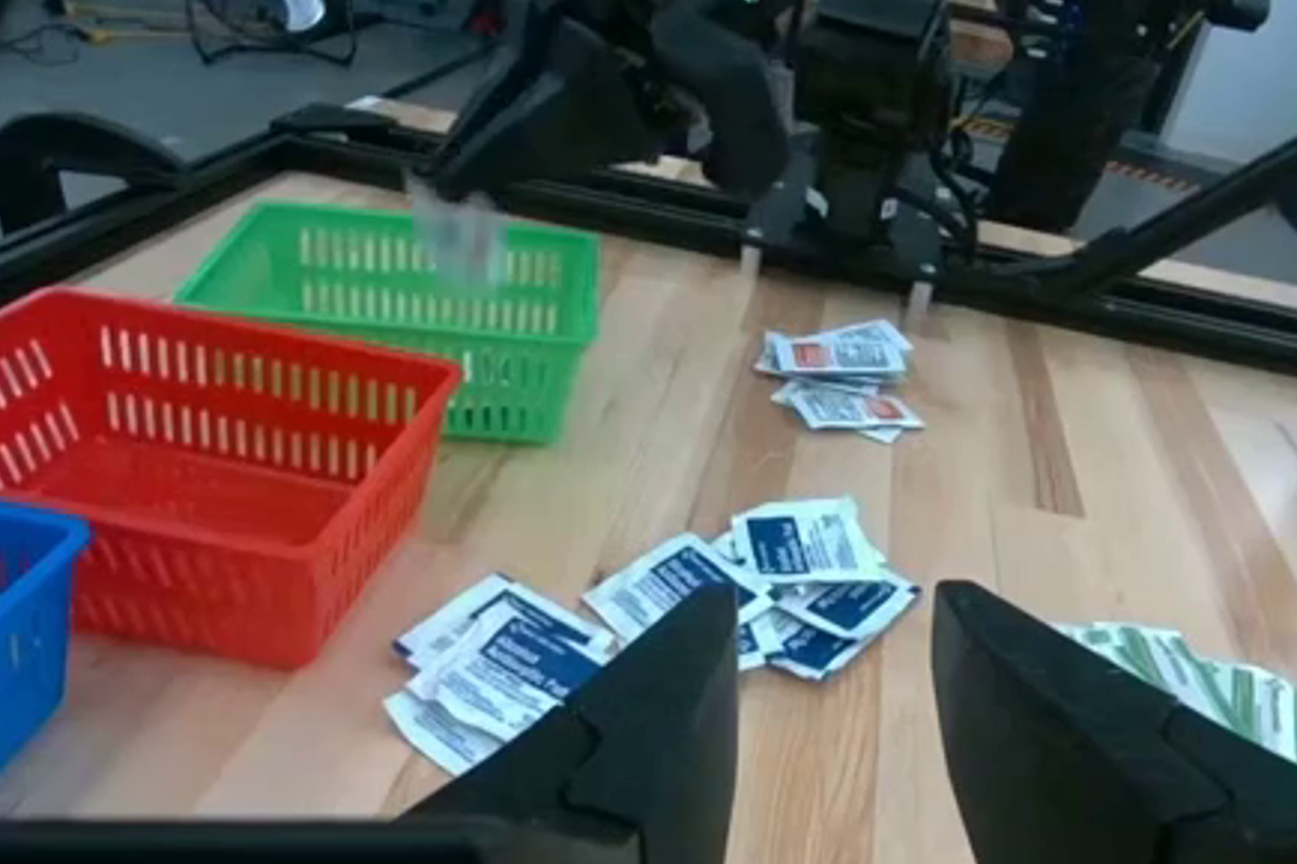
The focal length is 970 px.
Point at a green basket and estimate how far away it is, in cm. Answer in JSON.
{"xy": [318, 264], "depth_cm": 44.6}
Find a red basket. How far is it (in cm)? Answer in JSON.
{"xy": [231, 437], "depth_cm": 35.8}
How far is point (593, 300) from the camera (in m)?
0.42
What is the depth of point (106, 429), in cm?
35.9
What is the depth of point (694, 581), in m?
0.34
